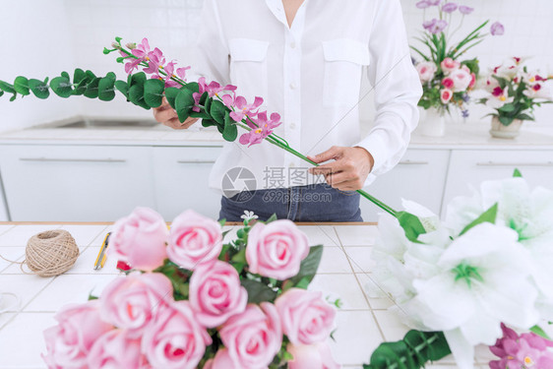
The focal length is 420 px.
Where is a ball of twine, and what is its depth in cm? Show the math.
Pixel: (51, 253)
Edges: (24, 262), (76, 244)
Apparent size = sqrt((76 - 24)^2 + (262 - 244)^2) = 55 px
Real size: about 9.0 cm
Distance = focal length * real size / apparent size = 420 * 9.0 / 55 = 68.7 cm
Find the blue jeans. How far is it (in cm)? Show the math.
Pixel: (294, 204)
Edges: (220, 205), (358, 204)
Apparent size = sqrt((358 - 220)^2 + (205 - 204)^2) = 138 px
Real size: about 31.8 cm
Distance = focal length * real size / apparent size = 420 * 31.8 / 138 = 96.8 cm
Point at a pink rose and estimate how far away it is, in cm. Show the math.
Pixel: (135, 300)
Edges: (103, 318), (170, 281)
Apparent size = sqrt((170 - 103)^2 + (318 - 281)^2) = 77 px
Real size: about 7.4 cm
Distance = focal length * real size / apparent size = 420 * 7.4 / 77 = 40.4 cm
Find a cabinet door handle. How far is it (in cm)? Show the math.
Pixel: (72, 159)
Edges: (20, 158), (126, 160)
Apparent size = sqrt((126 - 20)^2 + (160 - 158)^2) = 106 px
Real size: about 37.1 cm
Distance = focal length * real size / apparent size = 420 * 37.1 / 106 = 147.0 cm
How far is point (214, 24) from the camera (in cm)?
94.7
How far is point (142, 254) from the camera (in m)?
0.43
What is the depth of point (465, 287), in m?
0.51
